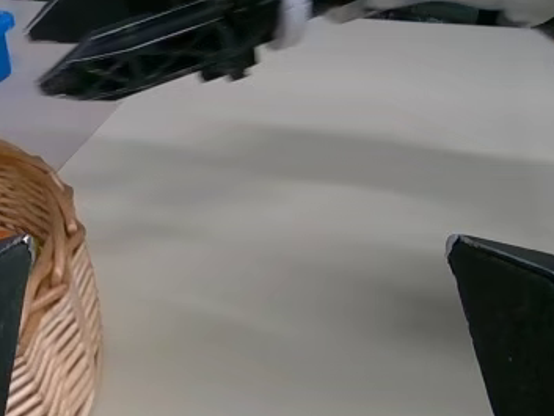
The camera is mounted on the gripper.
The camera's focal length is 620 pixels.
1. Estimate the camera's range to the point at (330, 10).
27.5 centimeters
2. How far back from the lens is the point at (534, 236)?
39.0 centimeters
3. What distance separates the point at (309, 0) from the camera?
25.5 centimeters
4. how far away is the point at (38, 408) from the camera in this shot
23.5 centimeters
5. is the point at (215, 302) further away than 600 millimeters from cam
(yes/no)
no
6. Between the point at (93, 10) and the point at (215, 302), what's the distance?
16.8 centimeters
